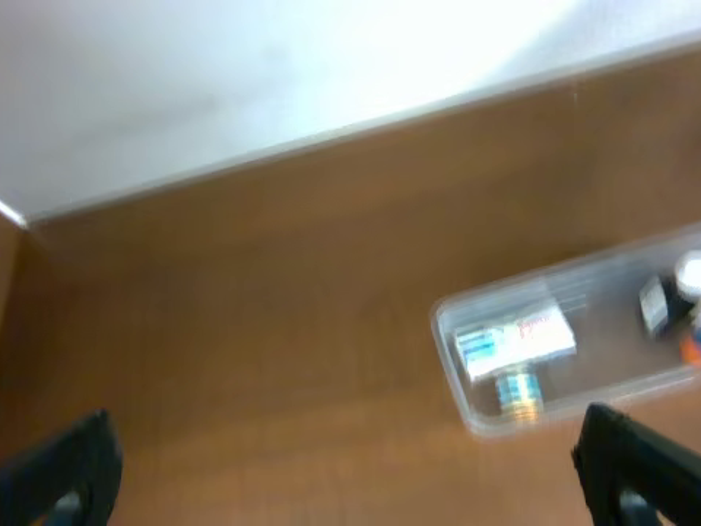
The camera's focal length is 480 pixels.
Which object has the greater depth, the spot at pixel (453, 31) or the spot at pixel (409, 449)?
spot at pixel (453, 31)

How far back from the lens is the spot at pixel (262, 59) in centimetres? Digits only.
63.7

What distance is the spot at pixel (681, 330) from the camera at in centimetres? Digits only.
51.2

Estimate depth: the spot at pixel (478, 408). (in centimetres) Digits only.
52.7

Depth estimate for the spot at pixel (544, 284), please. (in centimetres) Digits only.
53.2

